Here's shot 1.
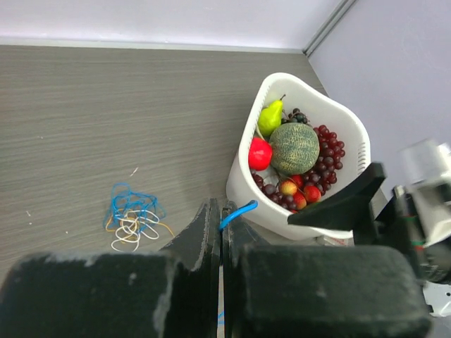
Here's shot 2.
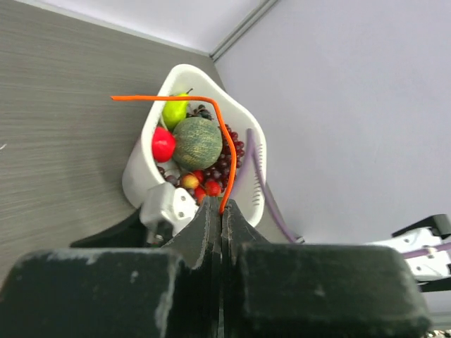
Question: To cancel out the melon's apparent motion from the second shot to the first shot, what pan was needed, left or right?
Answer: right

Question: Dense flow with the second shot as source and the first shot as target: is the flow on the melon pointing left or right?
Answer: right

